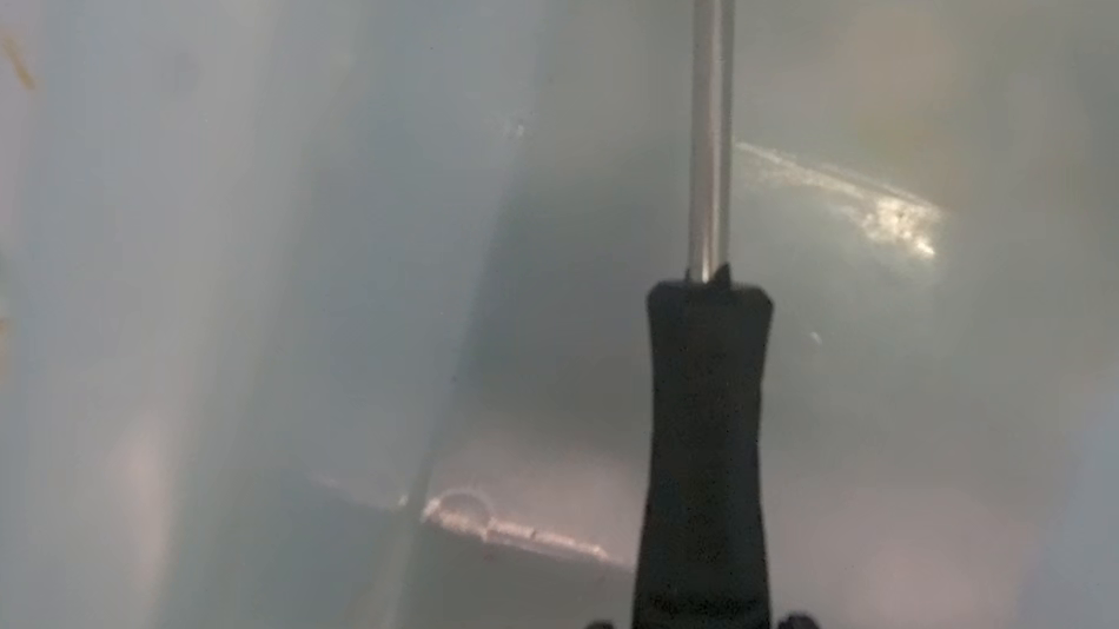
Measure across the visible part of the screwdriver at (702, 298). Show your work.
Actual size ≈ 1.3 cm
Edges: (648, 297), (769, 300)
Apparent size = sqrt((769 - 648)^2 + (300 - 297)^2) = 121 px
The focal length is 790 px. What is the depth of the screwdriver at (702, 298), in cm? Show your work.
Depth = focal length * actual size / apparent size = 790 * 1.3 / 121 = 8.5 cm
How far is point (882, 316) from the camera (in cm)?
12.1
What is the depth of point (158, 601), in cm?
12.1
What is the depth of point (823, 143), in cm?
11.4
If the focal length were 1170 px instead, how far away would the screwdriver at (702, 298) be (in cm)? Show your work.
Depth = focal length * actual size / apparent size = 1170 * 1.3 / 121 = 12.6 cm
